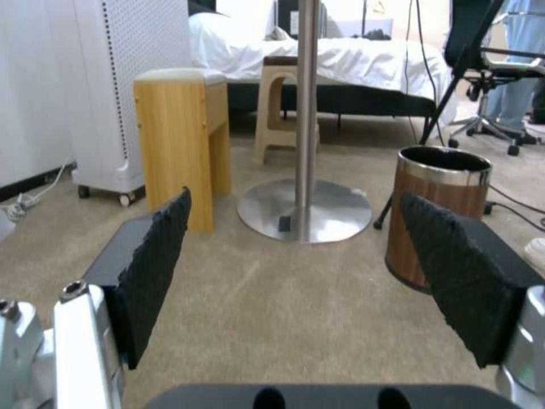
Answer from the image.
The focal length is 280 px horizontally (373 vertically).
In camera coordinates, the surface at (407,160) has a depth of sixty-seven centimetres.
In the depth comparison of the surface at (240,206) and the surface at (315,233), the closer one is the surface at (315,233).
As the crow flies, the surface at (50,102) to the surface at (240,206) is one hundred nine centimetres.
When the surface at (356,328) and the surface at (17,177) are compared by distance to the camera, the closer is the surface at (356,328).
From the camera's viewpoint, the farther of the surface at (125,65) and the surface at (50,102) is the surface at (50,102).
